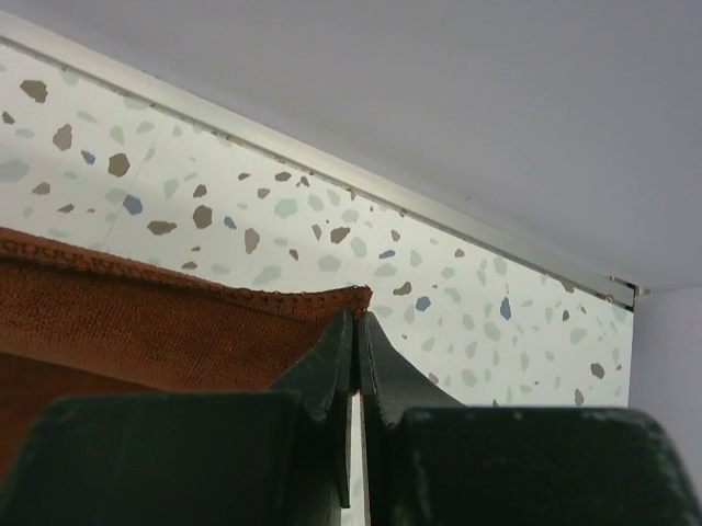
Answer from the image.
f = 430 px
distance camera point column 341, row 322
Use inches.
5.1 in
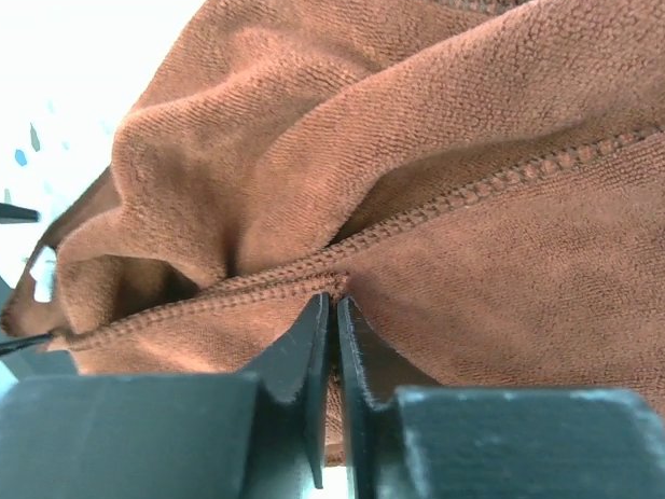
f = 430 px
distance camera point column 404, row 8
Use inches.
4.7 in
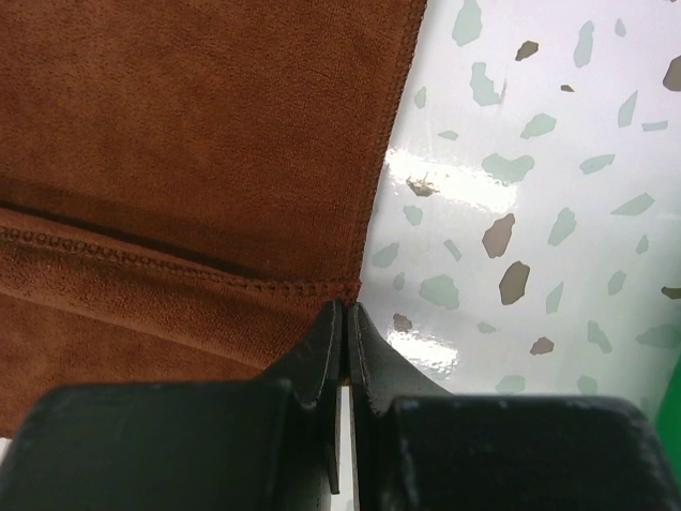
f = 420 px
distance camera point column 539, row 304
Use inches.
7.5 in
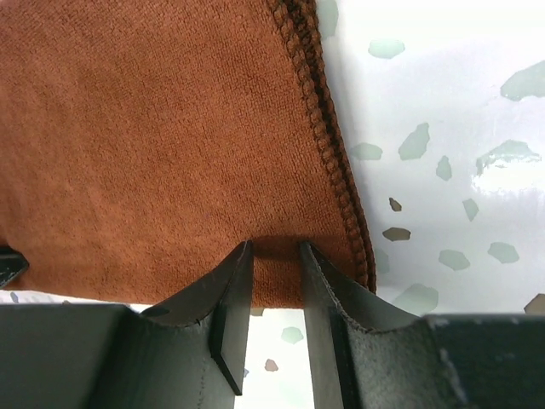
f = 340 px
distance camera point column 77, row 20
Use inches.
5.9 in
